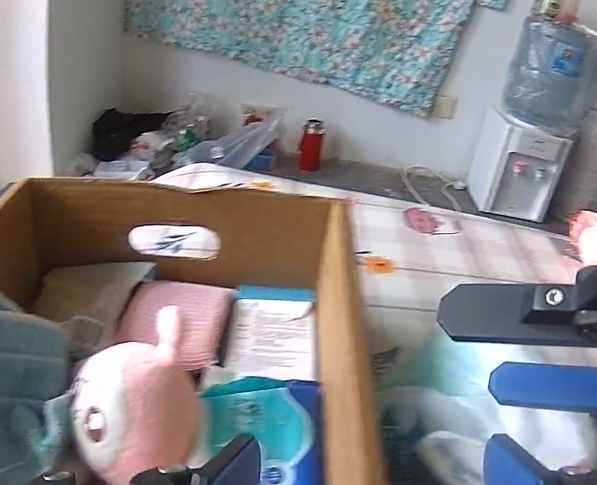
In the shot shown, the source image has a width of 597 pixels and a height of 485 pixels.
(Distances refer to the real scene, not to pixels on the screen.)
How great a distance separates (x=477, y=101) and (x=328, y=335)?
177.2 centimetres

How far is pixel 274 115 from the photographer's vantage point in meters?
1.82

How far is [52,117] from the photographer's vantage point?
4.842 feet

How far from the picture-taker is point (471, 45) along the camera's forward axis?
1782mm

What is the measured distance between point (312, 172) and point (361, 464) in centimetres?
175.7

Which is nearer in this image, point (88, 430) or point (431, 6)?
point (88, 430)

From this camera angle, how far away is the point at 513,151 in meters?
1.72

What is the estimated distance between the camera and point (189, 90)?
194.2cm

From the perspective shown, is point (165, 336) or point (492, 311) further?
point (165, 336)

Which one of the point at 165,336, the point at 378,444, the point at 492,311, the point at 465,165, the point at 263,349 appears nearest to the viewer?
the point at 492,311

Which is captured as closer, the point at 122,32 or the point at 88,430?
the point at 88,430

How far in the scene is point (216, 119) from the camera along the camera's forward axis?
2.00 metres

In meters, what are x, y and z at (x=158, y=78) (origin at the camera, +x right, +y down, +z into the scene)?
(-0.551, -0.641, 1.916)

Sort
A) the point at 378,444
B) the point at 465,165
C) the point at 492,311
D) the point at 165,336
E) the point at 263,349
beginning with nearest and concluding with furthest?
1. the point at 492,311
2. the point at 378,444
3. the point at 165,336
4. the point at 263,349
5. the point at 465,165

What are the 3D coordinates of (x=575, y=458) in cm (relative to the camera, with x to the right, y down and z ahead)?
(15.3, 11.8, 24.3)

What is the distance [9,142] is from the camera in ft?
4.88

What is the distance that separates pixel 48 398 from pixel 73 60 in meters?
1.50

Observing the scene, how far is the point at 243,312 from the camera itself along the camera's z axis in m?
0.43

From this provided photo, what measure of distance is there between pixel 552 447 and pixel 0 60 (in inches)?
65.74

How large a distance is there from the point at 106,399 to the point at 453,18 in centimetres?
184.0

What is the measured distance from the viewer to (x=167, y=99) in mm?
1963

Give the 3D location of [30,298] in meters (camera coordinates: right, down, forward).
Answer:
(-0.243, 0.041, 0.428)

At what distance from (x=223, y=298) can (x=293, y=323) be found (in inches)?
2.43
